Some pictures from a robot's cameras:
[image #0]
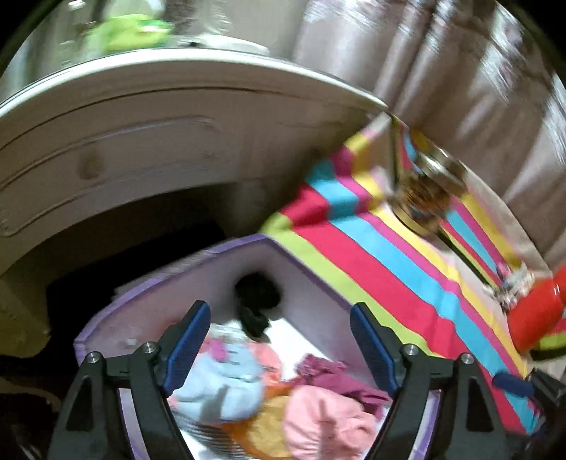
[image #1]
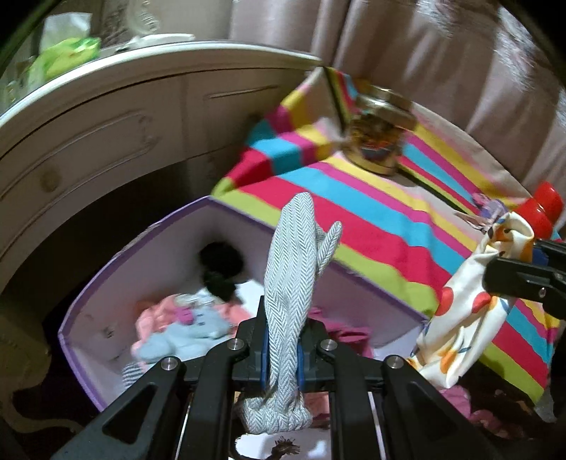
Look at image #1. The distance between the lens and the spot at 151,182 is 11.8 inches.
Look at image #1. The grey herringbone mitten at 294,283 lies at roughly 4.0 inches from the camera.
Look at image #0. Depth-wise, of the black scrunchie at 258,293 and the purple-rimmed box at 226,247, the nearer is the purple-rimmed box.
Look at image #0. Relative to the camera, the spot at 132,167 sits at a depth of 8.3 inches.
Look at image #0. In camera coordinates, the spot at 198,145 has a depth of 10.0 inches.
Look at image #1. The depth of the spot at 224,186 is 10.9 inches.
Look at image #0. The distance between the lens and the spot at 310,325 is 10.7 inches.
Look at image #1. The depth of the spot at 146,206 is 12.6 inches.
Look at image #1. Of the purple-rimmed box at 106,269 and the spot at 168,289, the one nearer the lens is the purple-rimmed box at 106,269.
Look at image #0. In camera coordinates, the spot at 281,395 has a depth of 7.4 inches.
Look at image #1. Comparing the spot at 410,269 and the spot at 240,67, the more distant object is the spot at 240,67.
